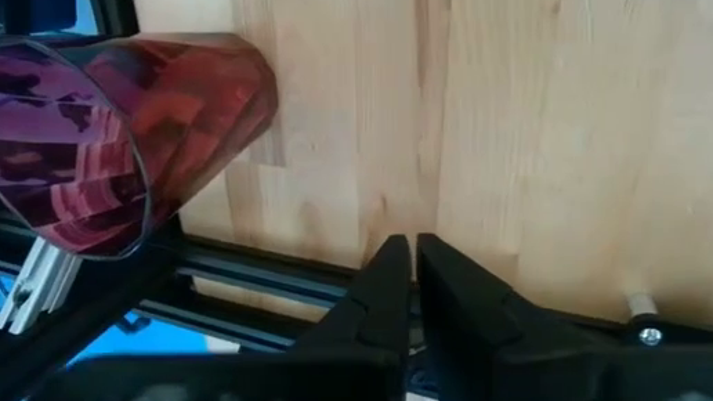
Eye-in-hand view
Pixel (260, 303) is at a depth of 348 mm.
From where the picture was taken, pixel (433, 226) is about 263 mm away.
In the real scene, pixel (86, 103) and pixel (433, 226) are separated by 189 mm, point to point.
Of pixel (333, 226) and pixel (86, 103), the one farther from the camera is pixel (333, 226).
